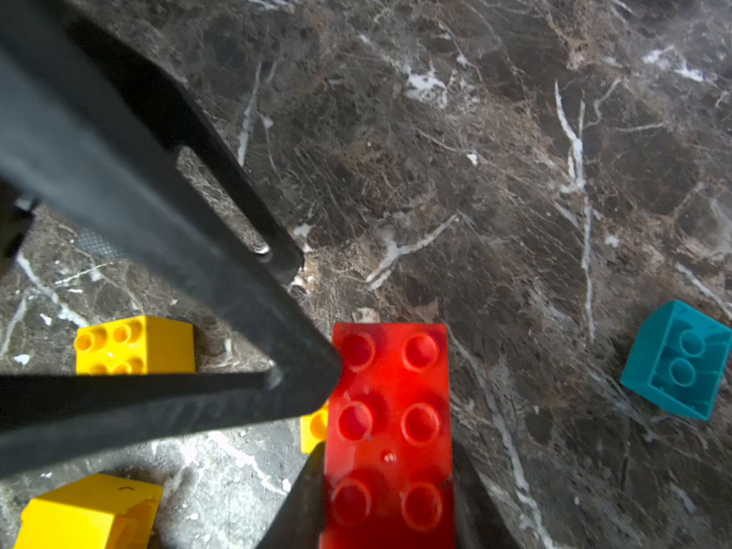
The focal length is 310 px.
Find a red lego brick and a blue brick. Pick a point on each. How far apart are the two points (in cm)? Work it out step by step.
Red lego brick: pixel (388, 443), depth ≈ 7.5 cm
Blue brick: pixel (680, 349), depth ≈ 16.1 cm
Gap in the image plane ≈ 15.5 cm
Depth gap = 16.1 - 7.5 = 8.6 cm
Total distance = √(gap in the image plane² + depth gap²) = √(15.5² + 8.6²) = 17.7 cm
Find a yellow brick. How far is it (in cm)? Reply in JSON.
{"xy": [141, 344], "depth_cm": 14.2}
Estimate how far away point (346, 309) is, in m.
0.18
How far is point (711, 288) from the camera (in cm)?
19.0
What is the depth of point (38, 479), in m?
0.17
